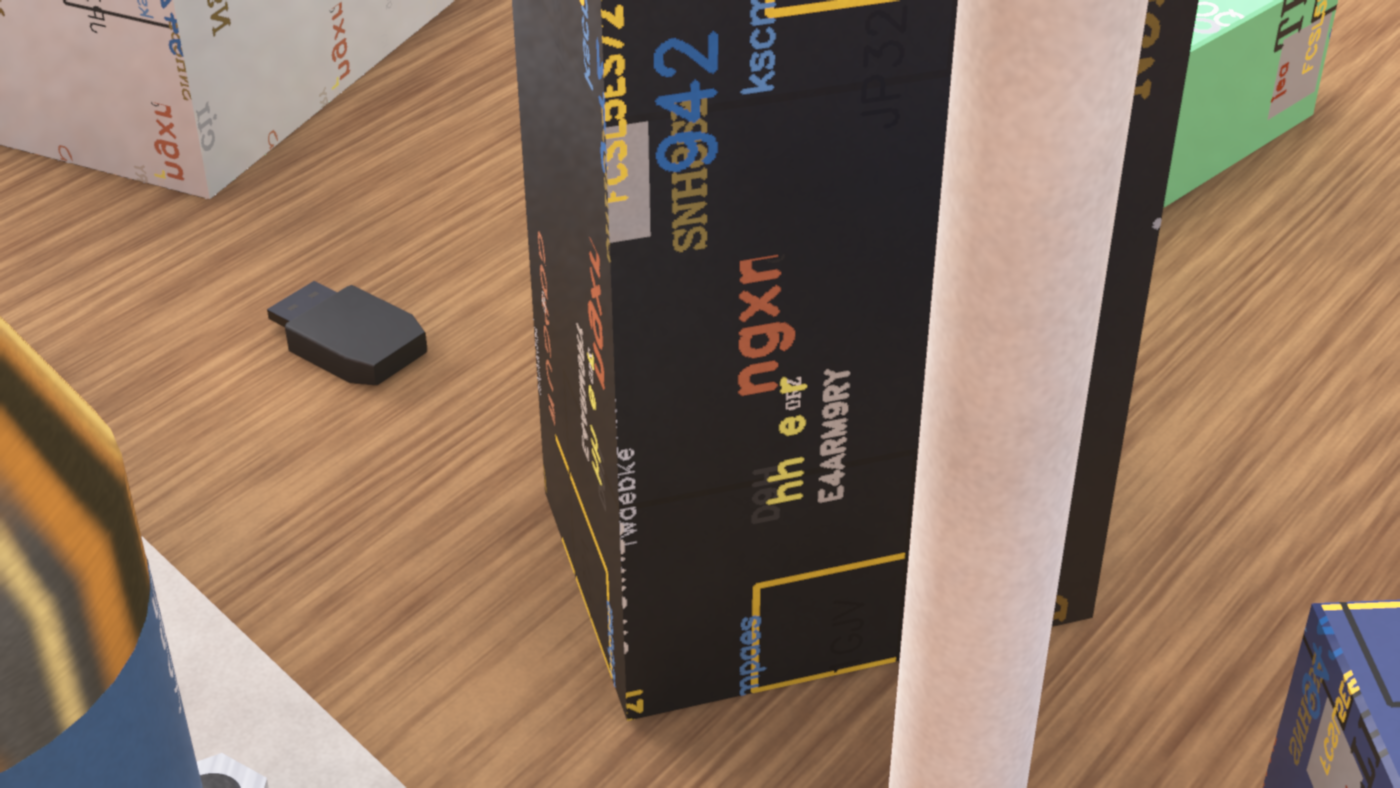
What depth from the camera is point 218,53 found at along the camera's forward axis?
45.1 cm

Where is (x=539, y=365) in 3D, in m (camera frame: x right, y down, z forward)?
(-0.030, -0.005, 0.353)

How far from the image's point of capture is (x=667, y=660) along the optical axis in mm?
322

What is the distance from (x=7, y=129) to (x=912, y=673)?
0.375m

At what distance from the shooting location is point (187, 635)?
0.324m

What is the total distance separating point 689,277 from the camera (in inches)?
10.85

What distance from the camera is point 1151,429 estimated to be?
0.392 metres

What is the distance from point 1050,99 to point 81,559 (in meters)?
0.105

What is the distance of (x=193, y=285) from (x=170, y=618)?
12.6 centimetres

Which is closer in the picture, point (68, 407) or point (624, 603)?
point (68, 407)

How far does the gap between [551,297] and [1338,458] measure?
168 mm

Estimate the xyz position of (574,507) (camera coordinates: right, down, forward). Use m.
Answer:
(-0.023, 0.020, 0.342)

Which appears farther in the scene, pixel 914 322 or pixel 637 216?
pixel 914 322

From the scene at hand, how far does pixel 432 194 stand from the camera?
46.5 cm

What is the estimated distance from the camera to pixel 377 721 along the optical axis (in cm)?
32.9

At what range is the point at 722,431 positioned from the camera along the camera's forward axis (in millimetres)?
295

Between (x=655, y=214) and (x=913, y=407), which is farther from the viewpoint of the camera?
(x=913, y=407)
